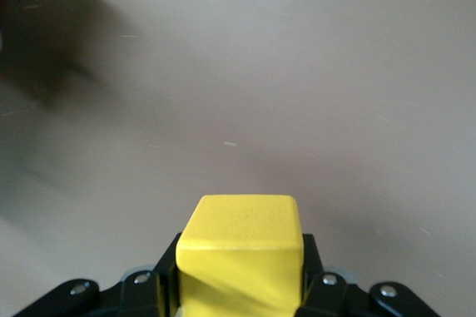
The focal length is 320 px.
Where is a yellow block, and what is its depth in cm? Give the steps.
Location: (239, 251)
Edge pixels: (177, 263), (302, 263)
Span in the image = 302 - 177 = 125 px
Real span ≈ 4.8 cm
Distance = focal length × real span / span in the image = 320 × 4.8 / 125 = 12.3 cm
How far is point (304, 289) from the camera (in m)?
0.125
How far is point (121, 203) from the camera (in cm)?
44.9
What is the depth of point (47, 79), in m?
0.434
